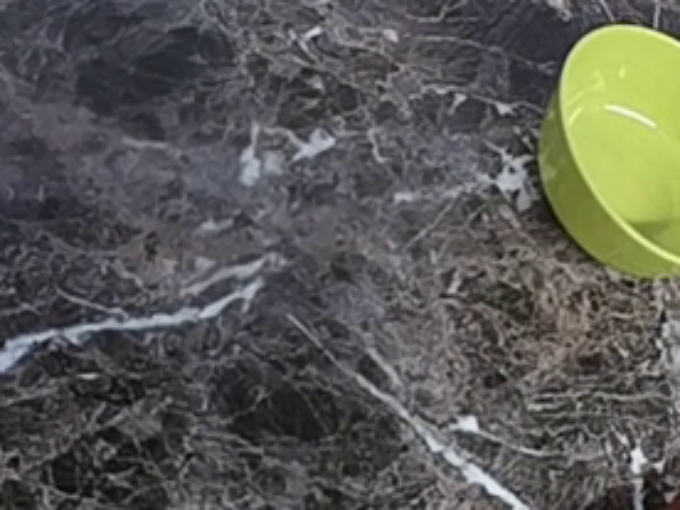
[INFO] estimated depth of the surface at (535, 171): 0.37m
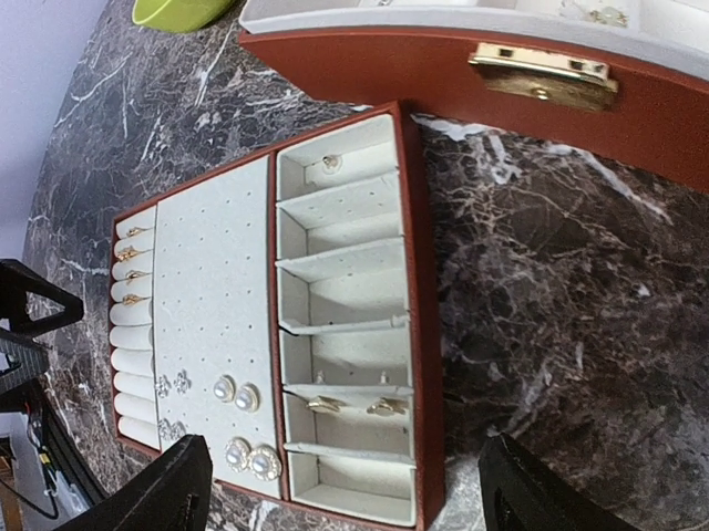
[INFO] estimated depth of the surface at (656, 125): 0.07m
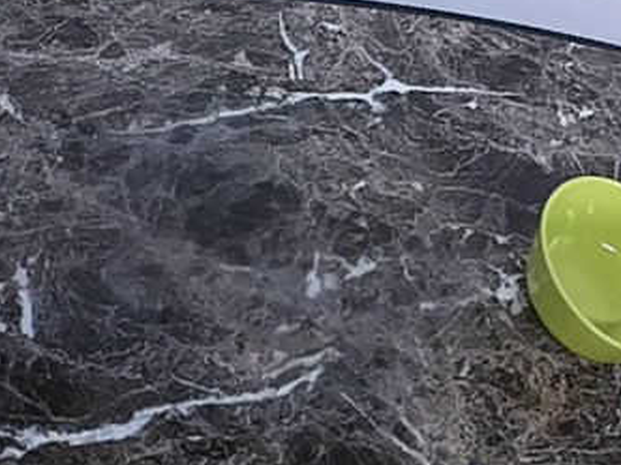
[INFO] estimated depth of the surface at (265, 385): 0.30m
